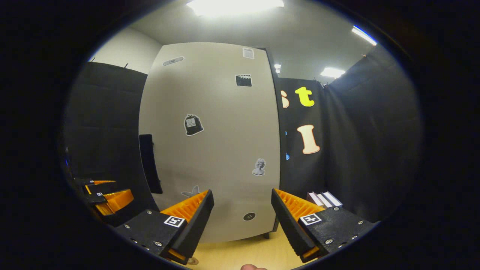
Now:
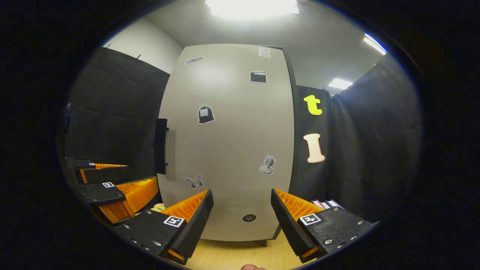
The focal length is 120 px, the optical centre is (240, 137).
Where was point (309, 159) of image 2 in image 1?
[304, 151]
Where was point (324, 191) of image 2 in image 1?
[322, 180]
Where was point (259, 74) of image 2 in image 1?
[244, 77]
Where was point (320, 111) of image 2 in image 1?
[312, 102]
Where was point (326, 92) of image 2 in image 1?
[318, 83]
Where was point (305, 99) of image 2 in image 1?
[296, 91]
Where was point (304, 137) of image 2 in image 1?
[298, 129]
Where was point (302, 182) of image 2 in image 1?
[298, 174]
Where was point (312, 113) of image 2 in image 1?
[304, 104]
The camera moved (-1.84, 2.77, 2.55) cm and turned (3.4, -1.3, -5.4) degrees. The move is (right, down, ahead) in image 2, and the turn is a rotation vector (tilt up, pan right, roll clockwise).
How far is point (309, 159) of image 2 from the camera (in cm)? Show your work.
Match in image 1: (304, 151)
Lens distortion: too large to triangulate
Estimated depth ~ 85.5 cm
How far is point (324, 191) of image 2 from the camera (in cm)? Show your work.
Match in image 1: (322, 180)
Lens distortion: too large to triangulate
Estimated depth ~ 75.2 cm
